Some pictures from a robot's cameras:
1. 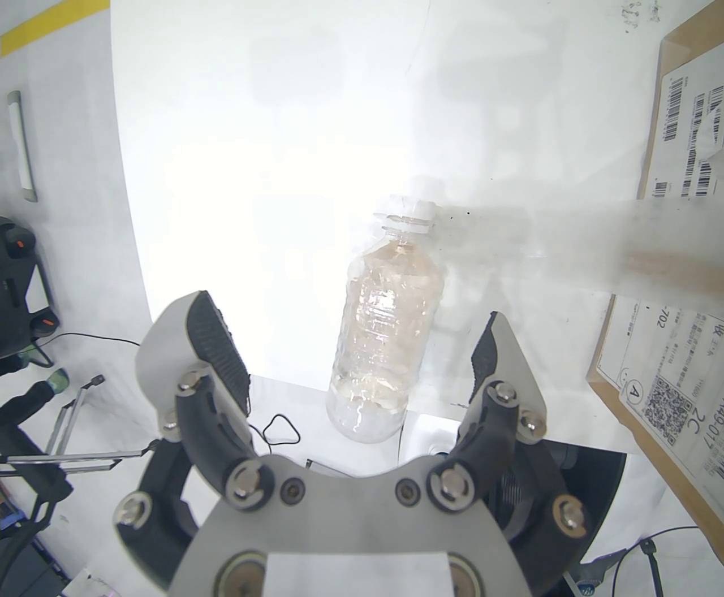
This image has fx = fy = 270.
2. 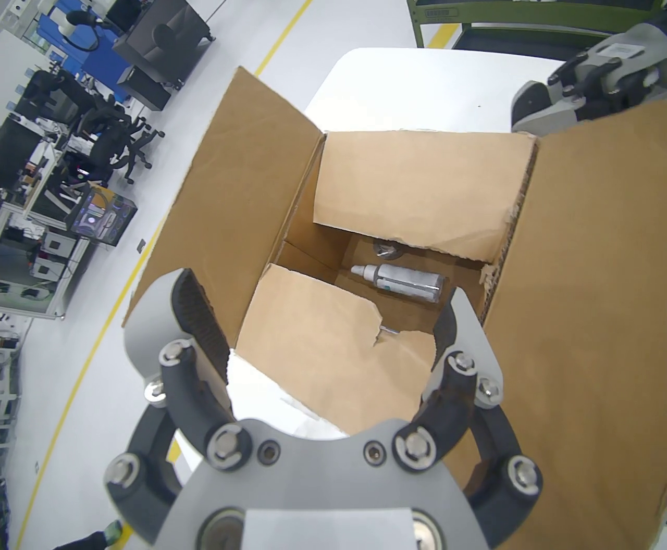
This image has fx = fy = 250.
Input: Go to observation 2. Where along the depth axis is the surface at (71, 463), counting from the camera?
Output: 186.6 cm.
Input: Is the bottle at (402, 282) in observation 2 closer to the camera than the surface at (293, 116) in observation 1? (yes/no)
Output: No.
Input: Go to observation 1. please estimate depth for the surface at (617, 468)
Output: 51.0 cm.
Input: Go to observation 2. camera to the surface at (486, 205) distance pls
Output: 22.2 cm.
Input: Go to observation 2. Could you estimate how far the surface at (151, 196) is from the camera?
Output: 236.8 cm.
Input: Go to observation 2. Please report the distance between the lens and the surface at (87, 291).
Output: 251.7 cm.
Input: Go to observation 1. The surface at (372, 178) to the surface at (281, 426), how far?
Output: 118.3 cm.
